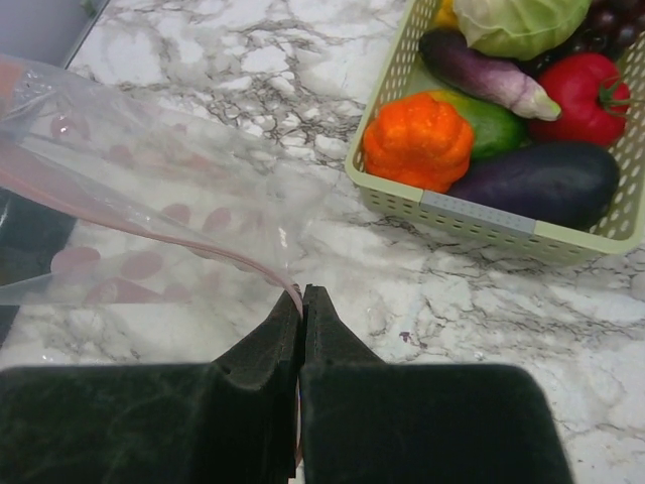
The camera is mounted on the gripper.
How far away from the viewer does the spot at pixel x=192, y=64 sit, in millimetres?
479 mm
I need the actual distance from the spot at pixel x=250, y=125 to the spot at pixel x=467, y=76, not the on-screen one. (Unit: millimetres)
228 mm
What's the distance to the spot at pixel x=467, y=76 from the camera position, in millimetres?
355 mm
